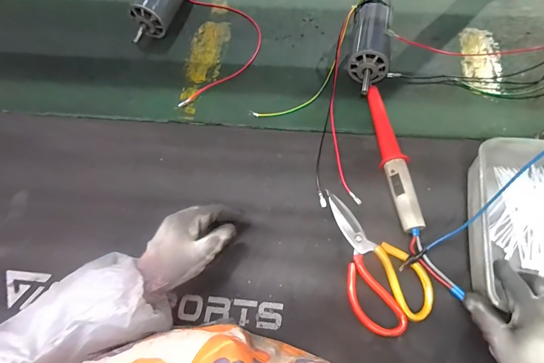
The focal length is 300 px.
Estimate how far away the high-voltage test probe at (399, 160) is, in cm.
45.5
